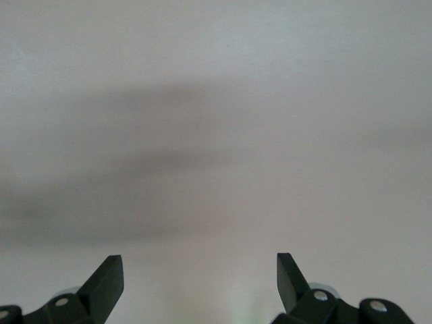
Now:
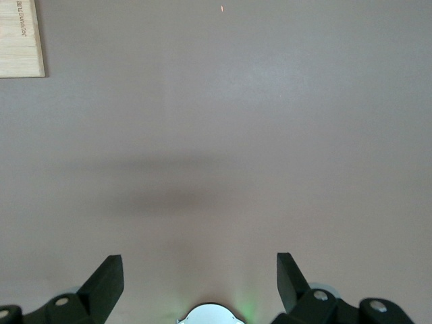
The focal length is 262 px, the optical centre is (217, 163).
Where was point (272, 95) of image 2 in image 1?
[280, 117]
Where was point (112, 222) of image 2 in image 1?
[84, 275]
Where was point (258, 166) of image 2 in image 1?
[261, 206]
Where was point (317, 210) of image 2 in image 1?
[334, 251]
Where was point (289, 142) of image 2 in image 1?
[302, 175]
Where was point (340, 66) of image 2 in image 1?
[376, 73]
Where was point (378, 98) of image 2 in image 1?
[423, 115]
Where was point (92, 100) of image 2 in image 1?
[32, 132]
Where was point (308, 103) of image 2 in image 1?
[329, 126]
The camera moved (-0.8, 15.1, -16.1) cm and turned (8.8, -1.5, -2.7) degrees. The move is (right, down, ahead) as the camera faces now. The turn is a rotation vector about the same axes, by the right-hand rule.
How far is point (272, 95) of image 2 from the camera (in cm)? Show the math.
Same point in image 1: (280, 117)
Lens distortion: small
Corrected for the turn = (280, 117) rotated by (-8.8, 1.5, 2.7) degrees = (288, 161)
Parallax in y = 161 - 95 = 66 px
Pixels from centre = 161 - 163 = -2 px
Depth = (focal length · move down - pixels from centre · move ahead) / parallax = (262 · 15.1 - (-2) · (-16.1)) / 66 = (3956.2 - 32.2) / 66 = 3924 / 66 = 59.5 cm
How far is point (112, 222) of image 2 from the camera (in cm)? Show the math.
Same point in image 1: (84, 275)
Lens distortion: small
Corrected for the turn = (84, 275) rotated by (-8.8, 1.5, 2.7) degrees = (76, 317)
Parallax in y = 317 - 222 = 95 px
Pixels from centre = 317 - 163 = 154 px
Depth = (focal length · move down - pixels from centre · move ahead) / parallax = (262 · 15.1 - 154 · (-16.1)) / 95 = (3956.2 - (-2479.4)) / 95 = 6435.6 / 95 = 67.7 cm
